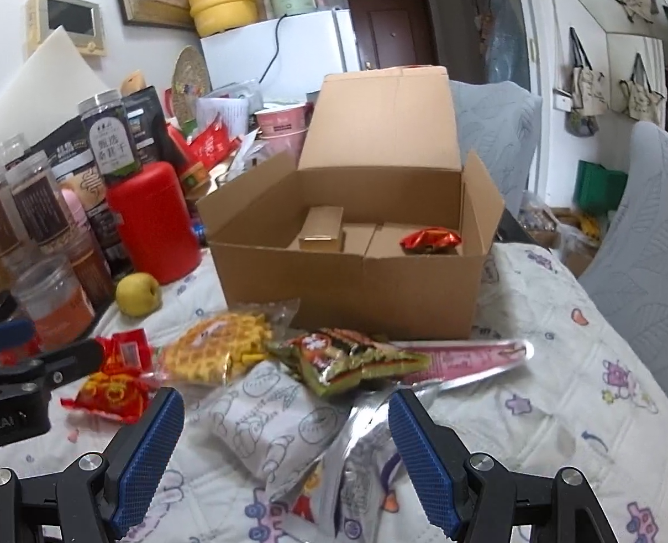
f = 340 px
The estimated depth of the point at column 552, row 168 from the camera is 170.2 cm.
The actual distance between the point at column 552, row 168 and the point at column 431, row 30 is close to 242.0 cm.
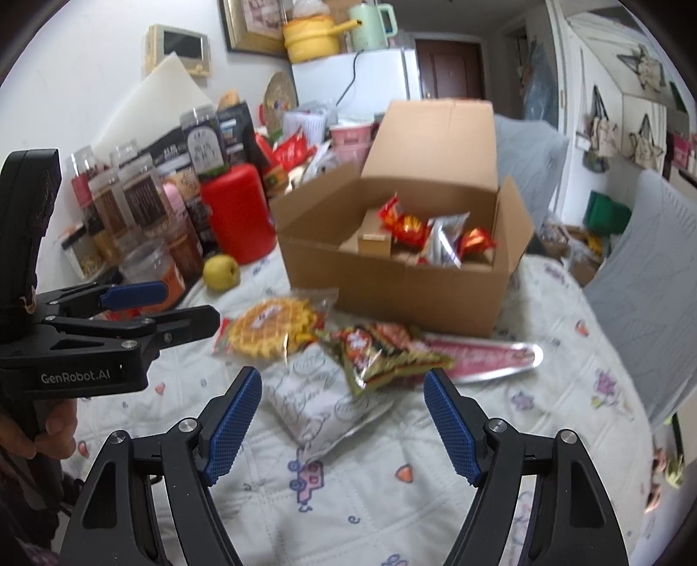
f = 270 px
The estimated depth of the point at column 410, row 123 from the camera is 43.0 cm.
The actual distance between the point at column 333, row 410 and the point at column 519, row 378 is close to 17.1 cm.
